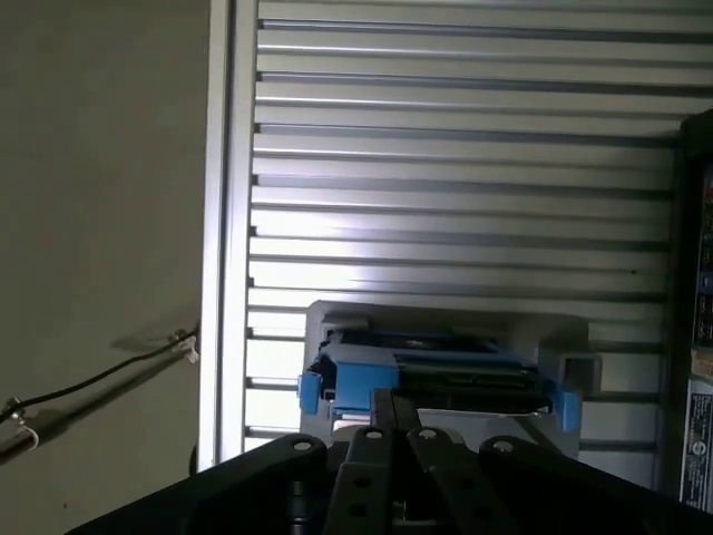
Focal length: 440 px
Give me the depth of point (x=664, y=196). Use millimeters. 335 mm
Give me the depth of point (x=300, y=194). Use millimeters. 342 mm
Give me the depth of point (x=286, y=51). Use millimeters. 340 mm
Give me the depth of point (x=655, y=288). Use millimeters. 338 mm
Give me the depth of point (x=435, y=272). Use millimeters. 340 mm
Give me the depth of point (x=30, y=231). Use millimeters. 1164 mm
